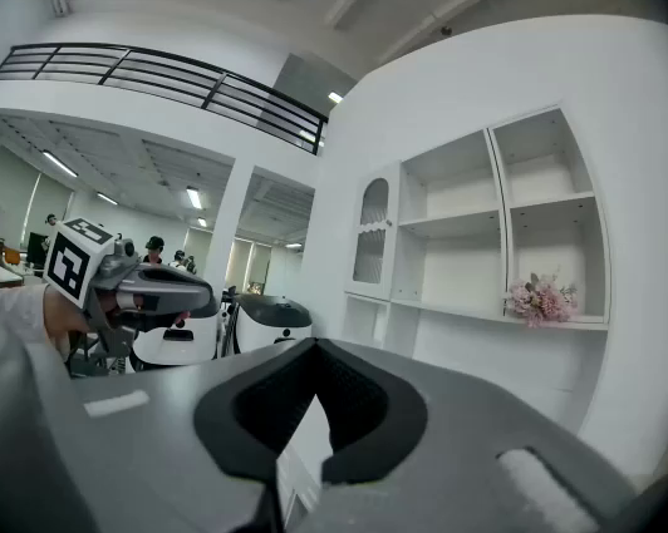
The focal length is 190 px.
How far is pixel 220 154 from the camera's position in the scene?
5.016 feet

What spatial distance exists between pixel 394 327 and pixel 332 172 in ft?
5.378

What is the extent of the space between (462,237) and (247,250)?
6.051 meters

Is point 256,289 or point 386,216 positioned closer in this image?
point 386,216

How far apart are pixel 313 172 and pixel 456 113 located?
164.3cm

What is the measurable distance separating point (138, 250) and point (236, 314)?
5.522 metres

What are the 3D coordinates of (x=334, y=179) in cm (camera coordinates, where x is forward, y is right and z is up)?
(175.1, 1.5, 84.9)

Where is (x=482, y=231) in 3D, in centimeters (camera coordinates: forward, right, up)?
(65.2, 59.4, 12.8)

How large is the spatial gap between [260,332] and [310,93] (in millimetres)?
4063

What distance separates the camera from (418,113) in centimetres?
97.7

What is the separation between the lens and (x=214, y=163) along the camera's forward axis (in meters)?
1.986

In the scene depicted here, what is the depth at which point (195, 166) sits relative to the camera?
205.3cm

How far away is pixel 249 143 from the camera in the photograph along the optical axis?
64.27 inches

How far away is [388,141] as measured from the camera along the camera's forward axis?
1.190 m

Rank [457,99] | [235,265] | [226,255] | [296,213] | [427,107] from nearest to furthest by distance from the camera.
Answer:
1. [457,99]
2. [427,107]
3. [226,255]
4. [296,213]
5. [235,265]

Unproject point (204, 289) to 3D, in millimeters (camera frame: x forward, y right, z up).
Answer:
(195, -152, -29)

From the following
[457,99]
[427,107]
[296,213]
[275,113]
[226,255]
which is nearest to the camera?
[457,99]

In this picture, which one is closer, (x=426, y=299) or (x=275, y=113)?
(x=426, y=299)

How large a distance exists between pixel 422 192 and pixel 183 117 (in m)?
2.249

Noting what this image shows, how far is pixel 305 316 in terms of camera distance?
1325 millimetres

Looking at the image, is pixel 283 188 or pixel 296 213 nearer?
pixel 283 188

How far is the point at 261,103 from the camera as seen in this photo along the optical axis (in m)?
1.827

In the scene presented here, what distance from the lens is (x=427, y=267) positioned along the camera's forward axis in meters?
0.883
